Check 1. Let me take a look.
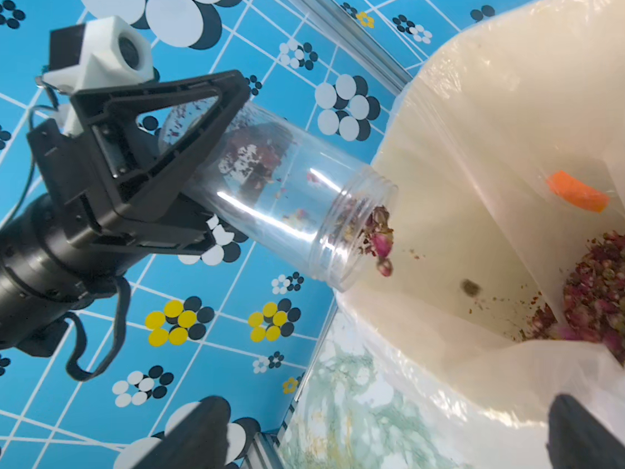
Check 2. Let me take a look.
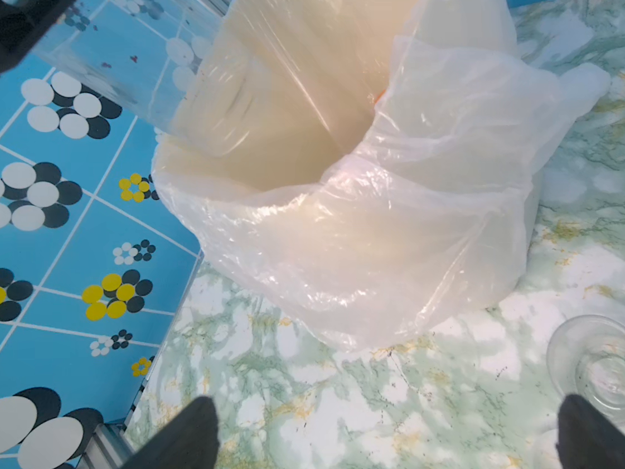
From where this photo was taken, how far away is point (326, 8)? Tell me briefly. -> The distance between the lens and point (326, 8) is 307 mm.
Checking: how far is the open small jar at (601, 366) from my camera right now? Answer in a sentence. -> The distance from the camera to the open small jar at (601, 366) is 268 mm.
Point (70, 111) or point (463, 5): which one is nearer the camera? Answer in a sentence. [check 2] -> From the camera's viewpoint, the closer of point (70, 111) and point (463, 5) is point (463, 5).
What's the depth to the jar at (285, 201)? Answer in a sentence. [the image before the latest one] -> Along the camera's viewing axis, the jar at (285, 201) is 197 mm out.
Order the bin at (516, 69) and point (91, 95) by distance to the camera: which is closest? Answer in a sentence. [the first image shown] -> Looking at the bin at (516, 69) and point (91, 95), what sits nearer the lens is point (91, 95).
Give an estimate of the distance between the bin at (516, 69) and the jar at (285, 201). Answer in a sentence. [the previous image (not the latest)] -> The distance separating the bin at (516, 69) and the jar at (285, 201) is roughly 186 mm.
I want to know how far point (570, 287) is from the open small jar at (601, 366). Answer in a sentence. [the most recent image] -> From point (570, 287) to the open small jar at (601, 366) it is 62 mm.
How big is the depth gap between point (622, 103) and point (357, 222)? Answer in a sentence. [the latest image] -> The camera's distance to point (622, 103) is greater than its distance to point (357, 222) by 163 mm.
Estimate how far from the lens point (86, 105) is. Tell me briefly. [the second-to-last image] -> The image puts point (86, 105) at a depth of 203 mm.
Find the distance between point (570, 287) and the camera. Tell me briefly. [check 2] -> Judging by eye, point (570, 287) is 299 mm from the camera.
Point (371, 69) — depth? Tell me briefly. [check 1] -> From the lens, point (371, 69) is about 750 mm away.
